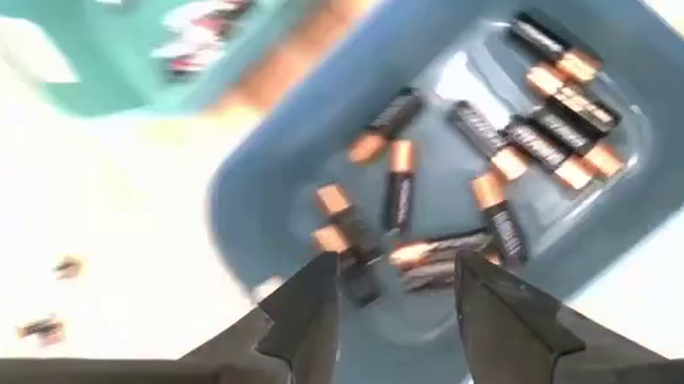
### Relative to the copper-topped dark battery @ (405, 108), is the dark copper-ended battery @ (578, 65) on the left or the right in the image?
Right.

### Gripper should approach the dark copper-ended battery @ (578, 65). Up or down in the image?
Up.

